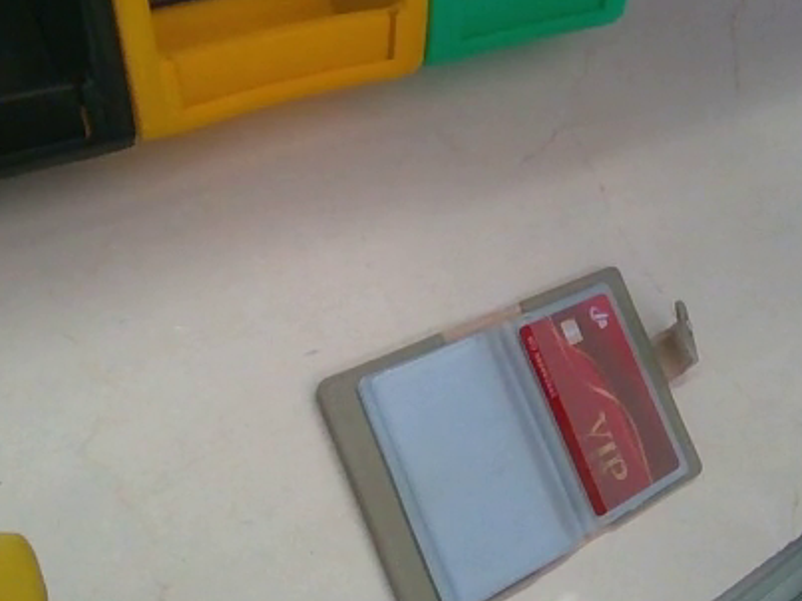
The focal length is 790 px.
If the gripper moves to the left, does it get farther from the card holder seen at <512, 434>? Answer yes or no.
yes

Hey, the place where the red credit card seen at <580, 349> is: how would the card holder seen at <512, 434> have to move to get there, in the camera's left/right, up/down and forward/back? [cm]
right by 3.3 cm / up by 3.3 cm / forward by 2.5 cm

